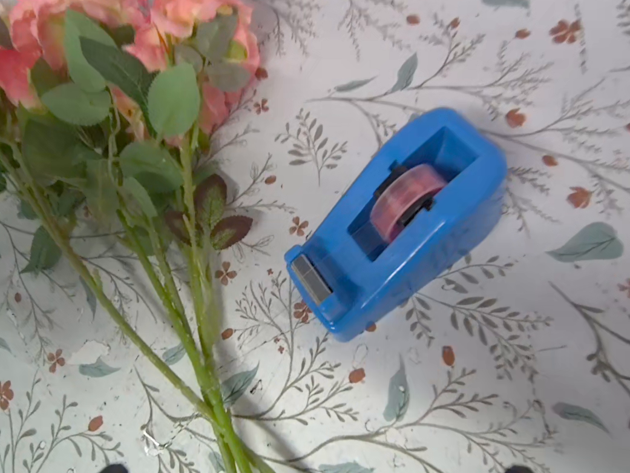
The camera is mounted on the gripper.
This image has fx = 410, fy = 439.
Give me the depth of the point at (253, 23). A rough figure will do. Reply in plain English.
Answer: Somewhere near 0.33 m.
Tell me the distance from the viewpoint to the point at (568, 189). A rough figure will do. Reply in plain English.
Answer: Its depth is about 0.22 m.
I want to know how far the point at (38, 52) is from the camera. A rough figure will do. Reply in plain English.
Answer: 0.28 m or so.
At what distance from the camera does the point at (288, 61) appear? A rough figure will do. Reply in plain English.
Answer: Somewhere near 0.30 m.
Estimate the distance that separates the point at (250, 353) and the point at (288, 61). A rough figure will do. Reply in plain English.
Answer: Around 0.20 m.
